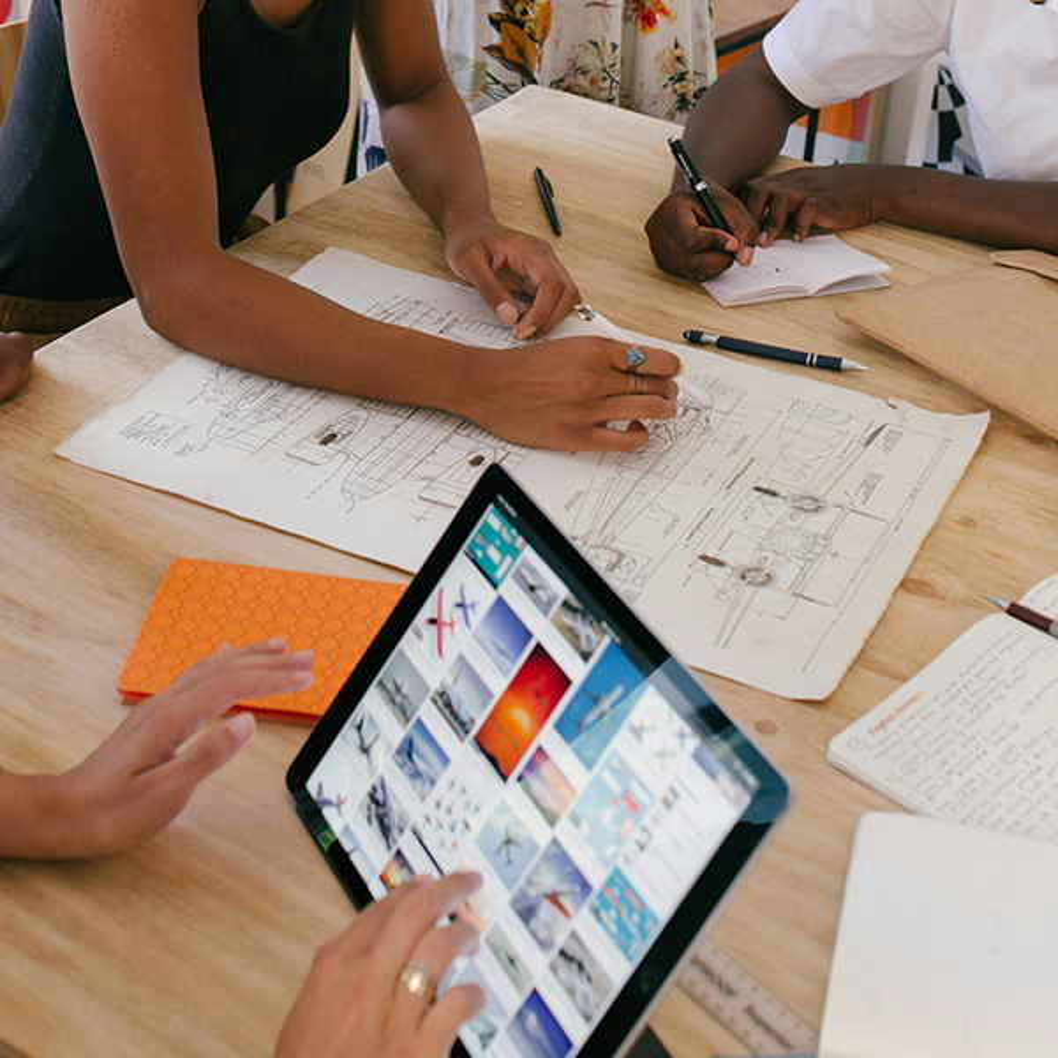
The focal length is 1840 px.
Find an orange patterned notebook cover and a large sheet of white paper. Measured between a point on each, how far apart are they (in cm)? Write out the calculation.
Orange patterned notebook cover: at (253, 619), depth ≈ 111.7 cm
Large sheet of white paper: at (658, 519), depth ≈ 120.3 cm
Difference across the image ≈ 25.9 cm
Depth difference = 120.3 - 111.7 = 8.6 cm
Total distance = √(difference across the image² + depth difference²) = √(25.9² + 8.6²) = 27.3 cm
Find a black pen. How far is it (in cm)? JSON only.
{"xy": [773, 351], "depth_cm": 136.9}
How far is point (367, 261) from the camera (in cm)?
147.6
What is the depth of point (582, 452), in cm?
126.5
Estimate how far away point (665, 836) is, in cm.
84.6
